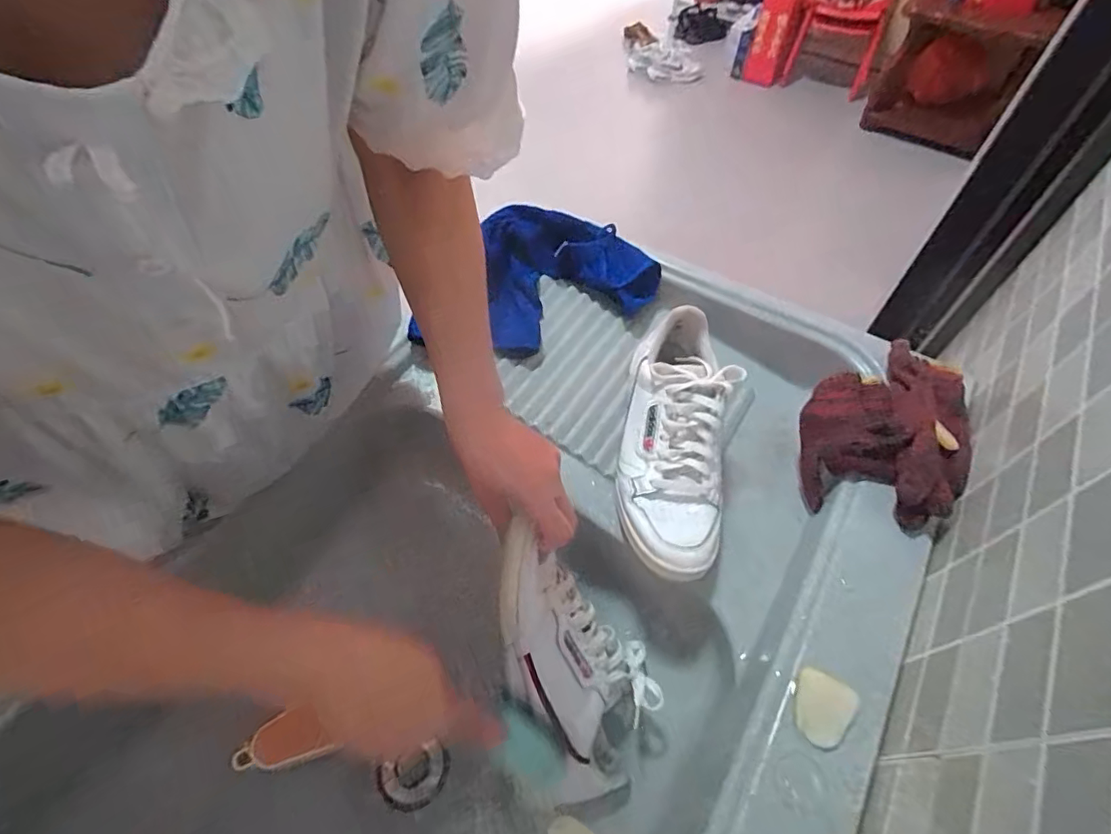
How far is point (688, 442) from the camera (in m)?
0.479
